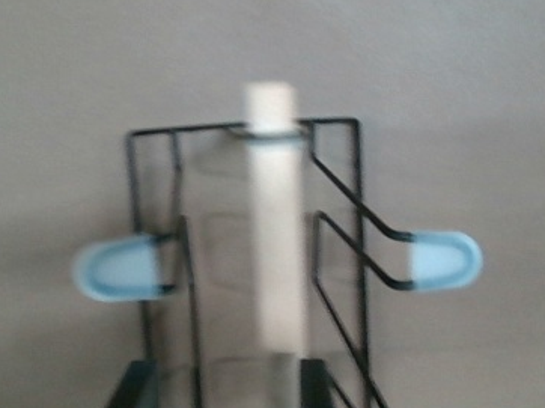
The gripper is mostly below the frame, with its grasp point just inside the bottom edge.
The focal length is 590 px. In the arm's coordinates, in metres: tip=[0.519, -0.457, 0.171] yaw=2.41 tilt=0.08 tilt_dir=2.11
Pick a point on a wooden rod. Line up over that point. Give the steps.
Wooden rod: pixel (274, 240)
Going straight down, the gripper lands at: (224, 243)
Gap right in the picture ~ 0.015 m
Gap up in the picture ~ 0.040 m
Picture right, in the arm's axes = (cos(yaw), sin(yaw)) = (cos(2.41), sin(2.41)) = (-0.744, 0.668)
Picture up, in the arm's axes = (-sin(yaw), cos(yaw)) = (-0.668, -0.744)
Move = gap right * picture right + gap up * picture up = 0.015 * (-0.744, 0.668) + 0.040 * (-0.668, -0.744) = (-0.038, -0.020) m
New position = tip + move = (0.519, -0.457) + (-0.038, -0.020) = (0.481, -0.477) m
Distance to move = sqrt((-0.038)**2 + (-0.020)**2) = 0.043 m
Lined up before the move (within 0.02 m)? 0.043 >= 0.02, so no
